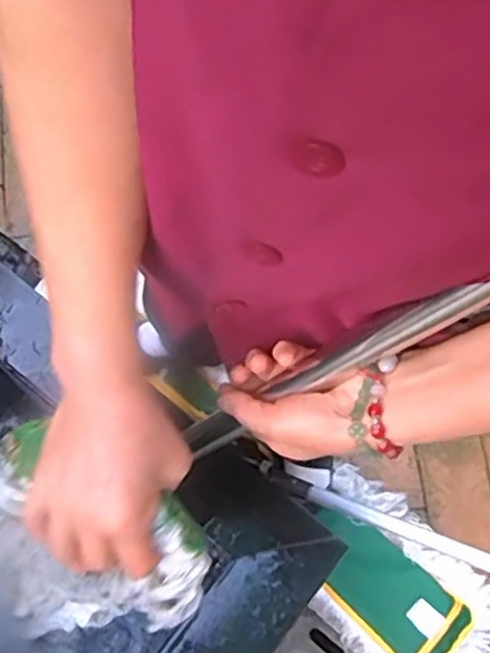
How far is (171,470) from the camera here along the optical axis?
41.0 centimetres

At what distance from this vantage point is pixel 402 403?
1.372 ft

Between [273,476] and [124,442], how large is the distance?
773 millimetres

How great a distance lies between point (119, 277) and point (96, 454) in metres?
0.104

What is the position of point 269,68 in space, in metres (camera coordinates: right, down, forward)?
(0.006, -0.074, 0.214)

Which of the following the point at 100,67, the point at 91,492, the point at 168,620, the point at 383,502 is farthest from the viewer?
the point at 383,502

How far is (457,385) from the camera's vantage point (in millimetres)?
403

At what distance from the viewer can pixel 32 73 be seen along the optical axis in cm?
30.2

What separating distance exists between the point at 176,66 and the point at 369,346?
21.9 centimetres

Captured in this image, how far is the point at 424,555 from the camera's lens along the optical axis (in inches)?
47.19

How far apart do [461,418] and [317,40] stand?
25.9 cm

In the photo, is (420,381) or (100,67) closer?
(100,67)

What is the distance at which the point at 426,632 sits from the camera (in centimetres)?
113.9

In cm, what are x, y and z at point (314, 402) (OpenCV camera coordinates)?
(4.0, 4.7, 43.9)

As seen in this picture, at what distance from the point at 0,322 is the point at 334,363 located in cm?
65.5

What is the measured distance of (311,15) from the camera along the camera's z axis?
18.8 centimetres

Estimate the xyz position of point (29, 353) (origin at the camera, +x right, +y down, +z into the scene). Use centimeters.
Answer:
(-30.4, 3.8, 97.3)

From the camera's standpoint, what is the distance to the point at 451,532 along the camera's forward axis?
47.72 inches

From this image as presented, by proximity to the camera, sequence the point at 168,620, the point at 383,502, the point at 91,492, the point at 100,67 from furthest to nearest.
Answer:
the point at 383,502 → the point at 168,620 → the point at 91,492 → the point at 100,67

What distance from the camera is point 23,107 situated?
313 millimetres

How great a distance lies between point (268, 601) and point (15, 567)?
32.4 centimetres

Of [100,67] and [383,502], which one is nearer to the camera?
[100,67]
